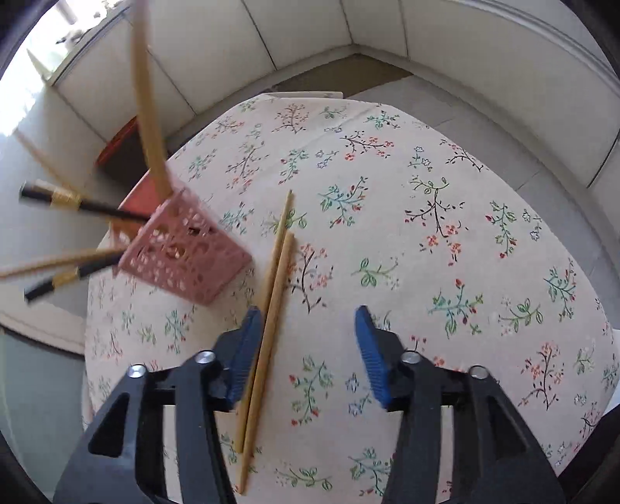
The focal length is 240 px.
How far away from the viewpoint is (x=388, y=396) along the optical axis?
0.197 ft

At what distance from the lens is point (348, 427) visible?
0.132 metres

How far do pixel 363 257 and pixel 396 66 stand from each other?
1041mm

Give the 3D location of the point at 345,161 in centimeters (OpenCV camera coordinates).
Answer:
(3.6, -9.3, 22.8)

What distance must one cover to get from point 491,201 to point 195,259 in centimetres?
25.4

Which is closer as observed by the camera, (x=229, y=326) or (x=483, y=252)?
(x=483, y=252)

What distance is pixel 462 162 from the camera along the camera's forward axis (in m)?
0.187

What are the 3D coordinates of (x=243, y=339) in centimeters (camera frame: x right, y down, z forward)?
(-2.7, 3.4, 8.8)

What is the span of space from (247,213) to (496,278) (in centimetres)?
23.5

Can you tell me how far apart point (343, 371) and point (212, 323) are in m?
0.122

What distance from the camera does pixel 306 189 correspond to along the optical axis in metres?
0.227

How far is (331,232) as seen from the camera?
199 millimetres

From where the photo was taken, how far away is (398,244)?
0.177m

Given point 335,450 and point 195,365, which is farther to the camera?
point 335,450

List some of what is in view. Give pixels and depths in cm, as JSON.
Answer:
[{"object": "pink basket", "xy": [182, 256], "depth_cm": 15.6}, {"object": "counter", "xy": [388, 240], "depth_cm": 18.1}]

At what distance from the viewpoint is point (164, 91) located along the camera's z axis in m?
0.674

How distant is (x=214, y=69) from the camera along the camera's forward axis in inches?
27.91

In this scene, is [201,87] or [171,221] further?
[201,87]
